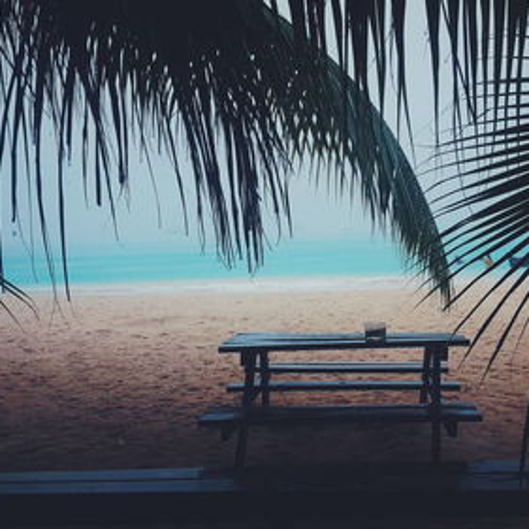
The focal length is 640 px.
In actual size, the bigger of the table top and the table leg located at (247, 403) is the table top.
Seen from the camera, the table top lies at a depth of 4.17 m.
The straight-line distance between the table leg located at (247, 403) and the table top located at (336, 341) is 0.69 m.
